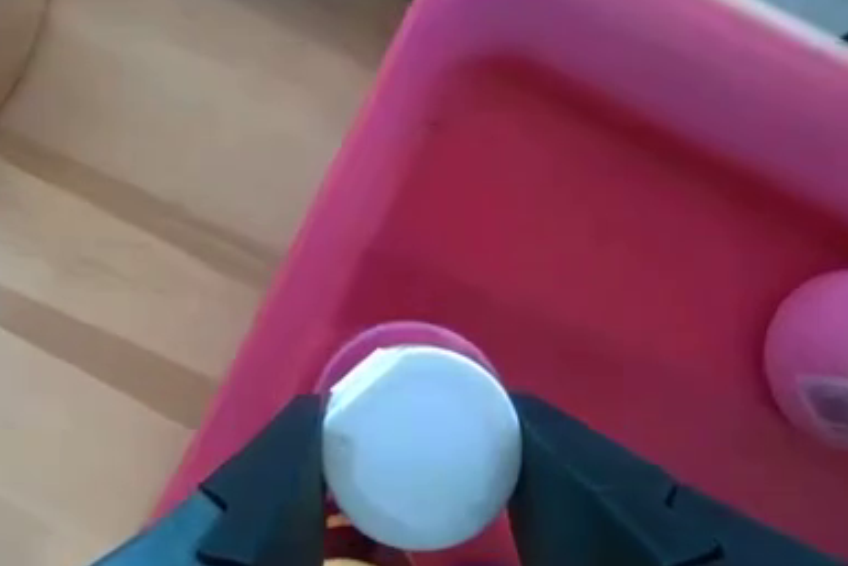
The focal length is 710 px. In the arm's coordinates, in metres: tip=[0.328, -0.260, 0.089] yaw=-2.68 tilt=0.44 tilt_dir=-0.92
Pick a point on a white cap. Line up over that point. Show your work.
White cap: pixel (421, 437)
Where the gripper would land: (423, 417)
Offset right in the image ≈ 0.000 m
Offset up in the image ≈ -0.001 m
Image right, in the arm's axes = (cos(yaw), sin(yaw)) = (cos(-2.68), sin(-2.68)) = (-0.895, -0.445)
Image up, in the arm's axes = (-sin(yaw), cos(yaw)) = (0.445, -0.895)
Move = offset right × image right + offset up × image up = 0.000 × (-0.895, -0.445) + (-0.001) × (0.445, -0.895) = (0.000, 0.001) m
Target = tip + move = (0.328, -0.260) + (0.000, 0.001) = (0.328, -0.259) m
Length of the move = √(0.000² + 0.001²) = 0.001 m
Already lined up (within 0.02 m)? 0.001 < 0.02, so yes
